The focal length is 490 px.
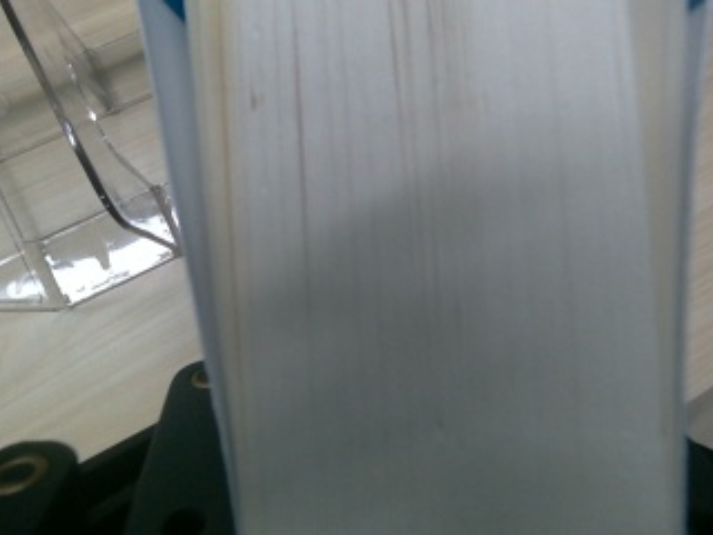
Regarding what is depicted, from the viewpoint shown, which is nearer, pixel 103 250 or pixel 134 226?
pixel 134 226

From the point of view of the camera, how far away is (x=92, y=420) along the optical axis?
281 millimetres

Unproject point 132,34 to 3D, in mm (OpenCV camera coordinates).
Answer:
(-143, -148, 299)

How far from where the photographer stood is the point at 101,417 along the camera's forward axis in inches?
11.10

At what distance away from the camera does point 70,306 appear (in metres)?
0.28

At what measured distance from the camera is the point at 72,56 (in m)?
0.28

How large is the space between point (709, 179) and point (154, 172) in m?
0.38

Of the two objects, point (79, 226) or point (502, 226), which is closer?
point (502, 226)

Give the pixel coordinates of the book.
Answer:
(437,268)

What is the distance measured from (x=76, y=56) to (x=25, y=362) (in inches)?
7.43

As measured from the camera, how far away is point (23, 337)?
0.911 ft

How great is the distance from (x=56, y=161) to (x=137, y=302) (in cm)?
10.0

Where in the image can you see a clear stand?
(25, 201)

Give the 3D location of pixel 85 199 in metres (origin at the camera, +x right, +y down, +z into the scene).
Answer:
(-0.167, -0.042, 0.288)

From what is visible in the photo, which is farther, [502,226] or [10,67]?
[10,67]

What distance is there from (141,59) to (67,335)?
0.18 meters

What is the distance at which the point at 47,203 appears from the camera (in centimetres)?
28.4

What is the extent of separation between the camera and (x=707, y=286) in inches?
13.82

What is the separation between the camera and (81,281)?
284mm
